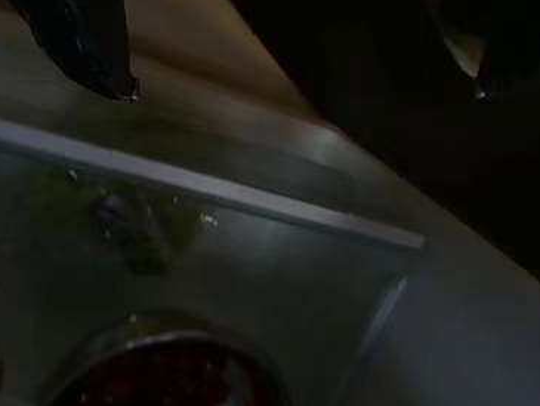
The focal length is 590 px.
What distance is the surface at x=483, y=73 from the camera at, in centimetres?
11.6 centimetres
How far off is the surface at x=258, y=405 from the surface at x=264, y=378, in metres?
0.025 metres
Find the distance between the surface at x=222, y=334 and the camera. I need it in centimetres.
40.3 centimetres
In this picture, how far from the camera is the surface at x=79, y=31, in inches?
3.4 inches
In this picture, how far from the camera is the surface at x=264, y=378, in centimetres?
40.7 centimetres
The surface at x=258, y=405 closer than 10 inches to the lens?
no
